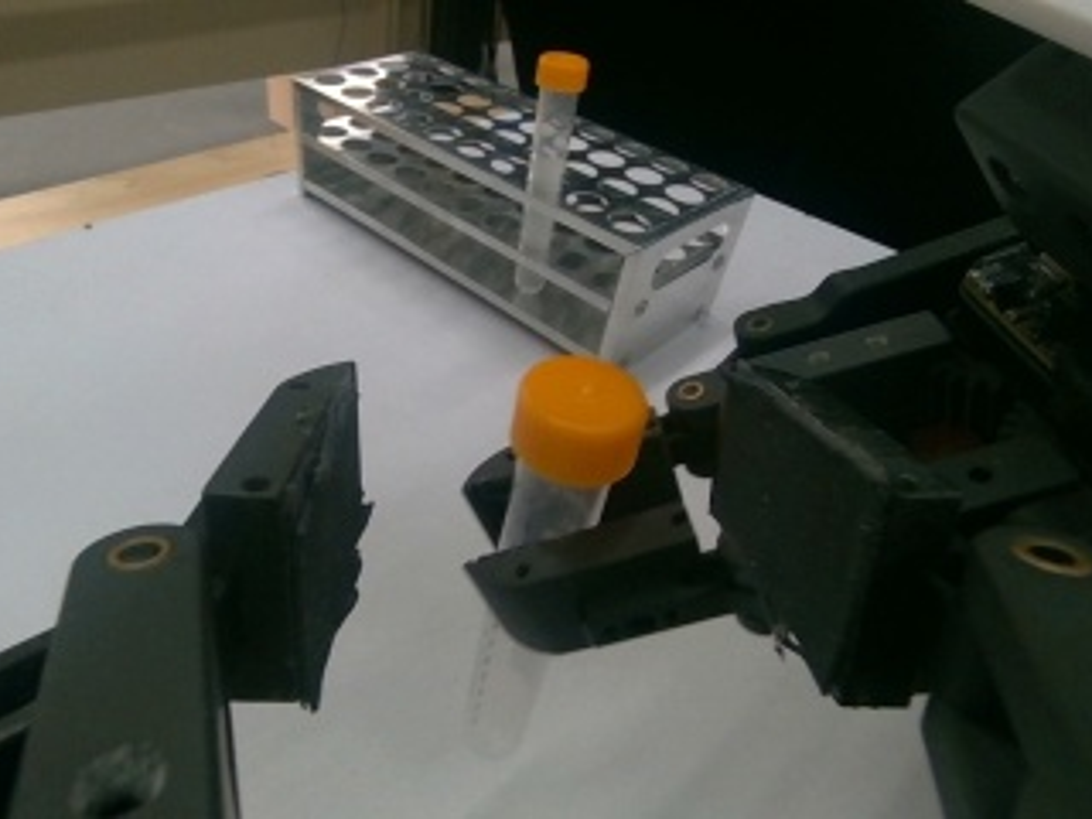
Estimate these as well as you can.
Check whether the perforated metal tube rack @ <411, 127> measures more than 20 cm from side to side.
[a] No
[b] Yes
[a] No
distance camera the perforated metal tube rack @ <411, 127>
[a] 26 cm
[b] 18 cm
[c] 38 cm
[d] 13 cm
[c] 38 cm
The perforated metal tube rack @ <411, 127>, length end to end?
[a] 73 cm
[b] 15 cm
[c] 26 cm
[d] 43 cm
[c] 26 cm
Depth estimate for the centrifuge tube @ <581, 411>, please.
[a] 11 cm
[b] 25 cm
[a] 11 cm
